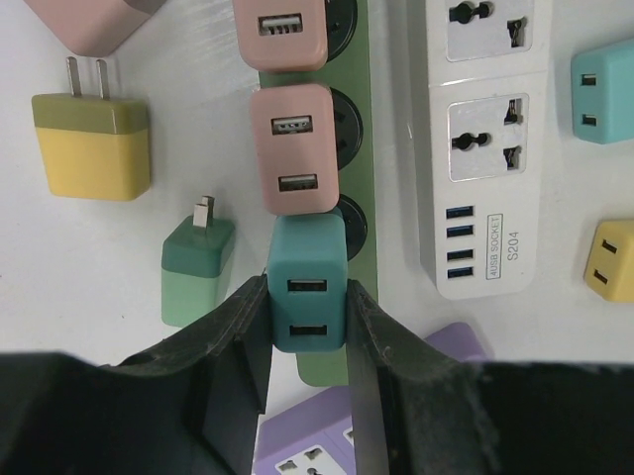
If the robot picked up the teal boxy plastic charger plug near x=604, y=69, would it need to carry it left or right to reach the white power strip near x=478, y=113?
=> left
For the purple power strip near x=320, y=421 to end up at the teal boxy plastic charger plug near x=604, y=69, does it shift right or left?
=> right
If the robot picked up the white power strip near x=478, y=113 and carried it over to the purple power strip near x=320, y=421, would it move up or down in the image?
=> down
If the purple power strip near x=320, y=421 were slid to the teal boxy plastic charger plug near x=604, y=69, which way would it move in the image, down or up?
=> up
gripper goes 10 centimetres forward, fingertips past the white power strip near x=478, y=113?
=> Yes
